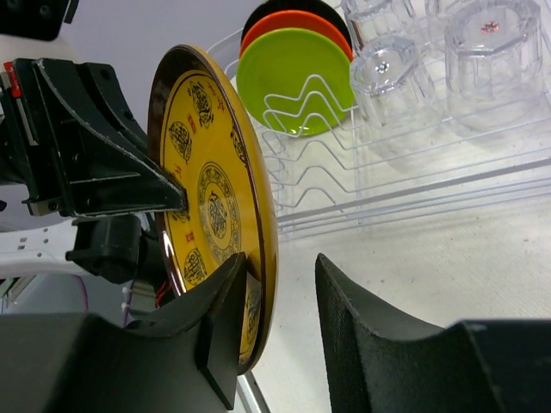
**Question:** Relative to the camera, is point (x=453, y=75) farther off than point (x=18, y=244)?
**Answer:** no

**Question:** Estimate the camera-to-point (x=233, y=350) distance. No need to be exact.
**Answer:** ~11 cm

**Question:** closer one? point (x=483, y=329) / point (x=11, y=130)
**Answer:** point (x=483, y=329)

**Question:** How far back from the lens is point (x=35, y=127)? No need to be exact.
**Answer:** ~20 cm

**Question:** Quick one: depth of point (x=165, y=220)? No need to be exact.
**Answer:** ~22 cm

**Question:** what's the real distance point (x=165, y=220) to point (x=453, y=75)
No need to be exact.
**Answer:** ~28 cm

